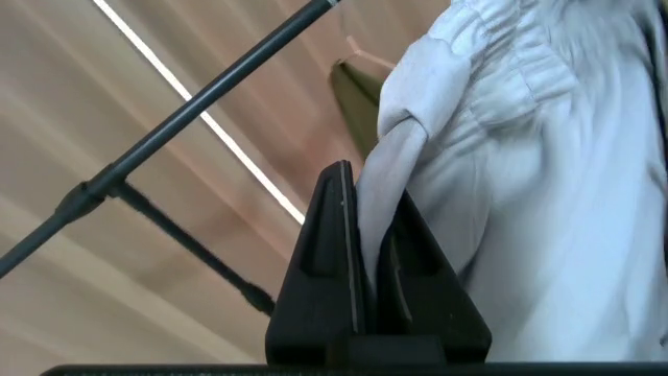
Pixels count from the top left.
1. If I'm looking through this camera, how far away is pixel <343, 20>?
about 60.5 cm
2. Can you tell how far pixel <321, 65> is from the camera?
about 63.3 cm
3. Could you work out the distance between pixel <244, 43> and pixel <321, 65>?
about 14.4 cm
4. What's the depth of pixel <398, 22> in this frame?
about 63.8 cm
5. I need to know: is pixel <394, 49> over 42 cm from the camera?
yes
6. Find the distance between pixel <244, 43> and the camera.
about 56.6 cm
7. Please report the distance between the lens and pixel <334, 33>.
about 61.0 cm
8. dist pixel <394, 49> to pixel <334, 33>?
about 12.7 cm
